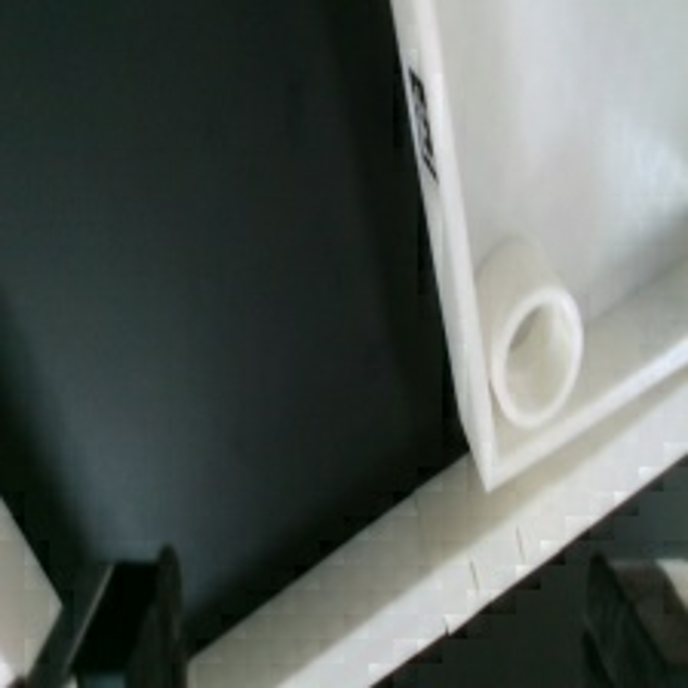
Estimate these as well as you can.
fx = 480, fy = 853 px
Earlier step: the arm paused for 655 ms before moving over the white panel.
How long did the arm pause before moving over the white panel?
It paused for 655 ms.
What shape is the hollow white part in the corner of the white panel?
It is a short round tube, like a cylinder with an open end.
Please verify whether the lens is less than 40 cm from the point at (320,406). Reply YES or NO.
YES
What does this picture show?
A close view from a gripper camera shows a white panel with a raised rim, a label on its edge and a hollow cylinder in its corner, next to a dark surface and a pale strip, with dark gripper fingers at the bottom.
